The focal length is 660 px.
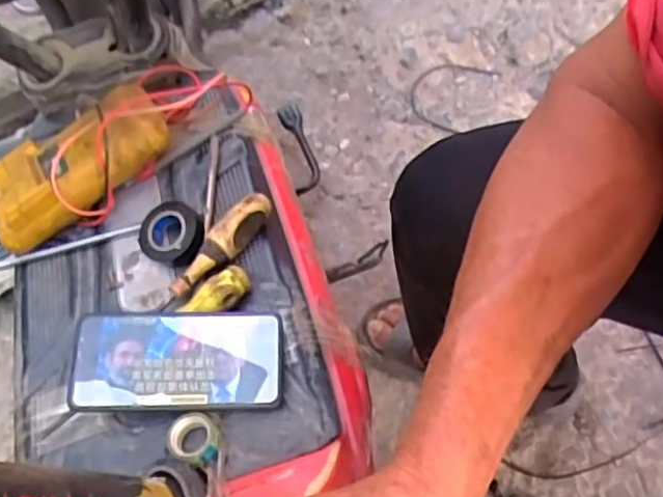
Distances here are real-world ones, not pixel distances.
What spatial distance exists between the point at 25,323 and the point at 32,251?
0.074 m

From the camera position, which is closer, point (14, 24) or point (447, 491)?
point (447, 491)

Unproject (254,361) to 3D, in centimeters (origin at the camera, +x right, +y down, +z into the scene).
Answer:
(-6.1, 8.9, 52.5)

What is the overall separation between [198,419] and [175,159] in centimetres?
28.9

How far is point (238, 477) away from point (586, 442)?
1.620 ft

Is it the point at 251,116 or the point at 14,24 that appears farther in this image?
the point at 14,24

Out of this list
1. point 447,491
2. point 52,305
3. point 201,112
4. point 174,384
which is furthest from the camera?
point 201,112

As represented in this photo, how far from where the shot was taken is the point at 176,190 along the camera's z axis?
0.663 m

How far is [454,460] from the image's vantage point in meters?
0.292

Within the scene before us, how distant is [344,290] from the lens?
37.85 inches

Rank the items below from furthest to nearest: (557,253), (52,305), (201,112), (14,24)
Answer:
1. (14,24)
2. (201,112)
3. (52,305)
4. (557,253)

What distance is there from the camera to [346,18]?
1.283 meters

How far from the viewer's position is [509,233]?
1.101 ft

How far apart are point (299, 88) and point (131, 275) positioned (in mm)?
692

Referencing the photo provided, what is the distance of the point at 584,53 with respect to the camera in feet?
1.167

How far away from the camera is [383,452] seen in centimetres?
85.9

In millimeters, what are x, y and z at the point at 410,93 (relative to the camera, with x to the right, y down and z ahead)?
(143, -280, 1195)

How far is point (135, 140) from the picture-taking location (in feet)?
2.045

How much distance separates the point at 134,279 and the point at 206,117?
0.198 metres

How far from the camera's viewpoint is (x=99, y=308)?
0.602 metres

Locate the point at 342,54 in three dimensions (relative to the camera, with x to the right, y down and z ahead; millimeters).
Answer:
(21, -365, 1243)

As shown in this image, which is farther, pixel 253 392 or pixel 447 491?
pixel 253 392

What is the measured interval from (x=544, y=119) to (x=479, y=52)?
87.9 cm
